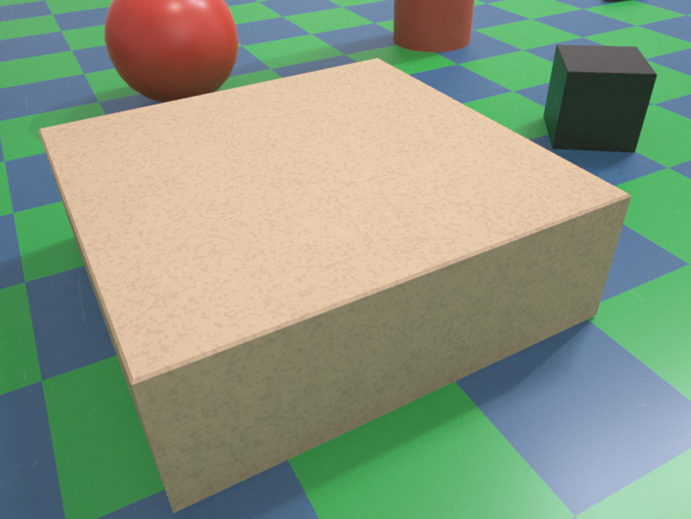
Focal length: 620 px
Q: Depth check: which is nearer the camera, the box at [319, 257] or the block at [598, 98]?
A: Looks like the box.
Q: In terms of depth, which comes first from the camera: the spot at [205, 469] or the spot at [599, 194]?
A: The spot at [205, 469] is in front.
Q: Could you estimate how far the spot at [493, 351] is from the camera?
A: It's about 7.9 inches away.
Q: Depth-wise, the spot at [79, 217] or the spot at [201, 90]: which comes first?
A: The spot at [79, 217], by the look of it.
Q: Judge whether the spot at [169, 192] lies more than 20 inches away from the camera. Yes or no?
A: no
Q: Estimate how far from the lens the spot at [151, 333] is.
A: 5.7 inches.
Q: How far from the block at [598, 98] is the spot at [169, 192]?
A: roughly 8.8 inches
